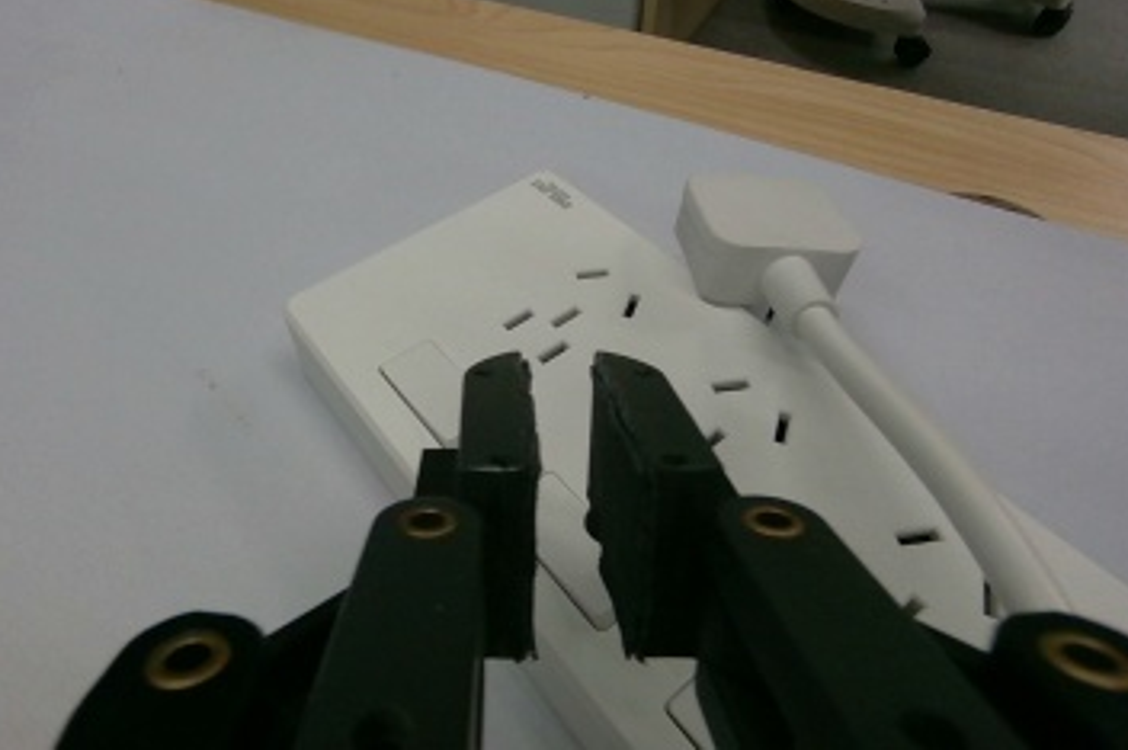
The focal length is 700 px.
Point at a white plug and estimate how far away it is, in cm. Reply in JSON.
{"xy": [767, 222], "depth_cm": 15.7}
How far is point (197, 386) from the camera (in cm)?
18.7
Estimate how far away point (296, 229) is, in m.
0.226
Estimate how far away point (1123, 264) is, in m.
0.198
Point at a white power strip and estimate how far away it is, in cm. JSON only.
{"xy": [572, 296], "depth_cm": 16.5}
